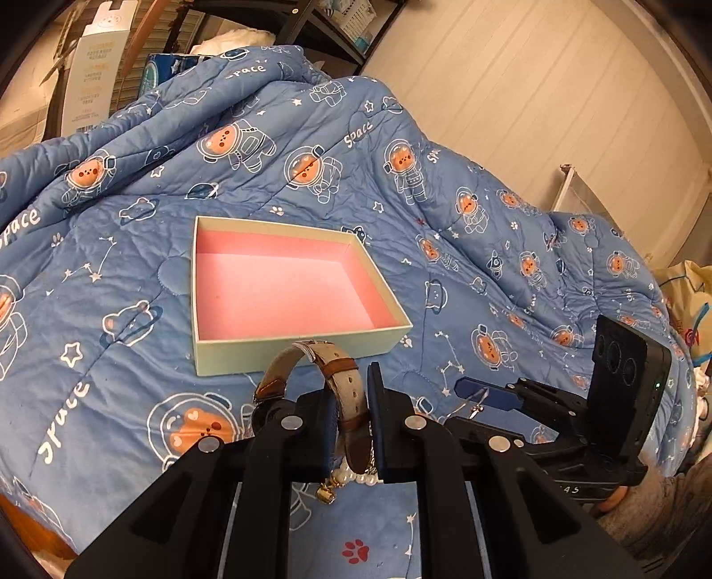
> For the spot at (405, 353) and the spot at (559, 298), whose distance to the camera is larger? Answer in a sentence.
Of the spot at (405, 353) and the spot at (559, 298), the one with the larger depth is the spot at (559, 298).
> The spot at (459, 390) vs the spot at (362, 120), which is nearer the lens? Answer in a sentence.
Comparing the spot at (459, 390) with the spot at (362, 120), the nearer to the camera is the spot at (459, 390).
> The spot at (303, 376) is how far from the camera (centimeters)? Answer in a sentence.
From the viewpoint of this photo, the spot at (303, 376) is 22.7 cm away.
> Kindly provide the distance between the spot at (154, 268) and the spot at (559, 298). I need it in centimeters. Answer in a sentence.
The straight-line distance between the spot at (154, 268) and the spot at (559, 298) is 90.3 cm.
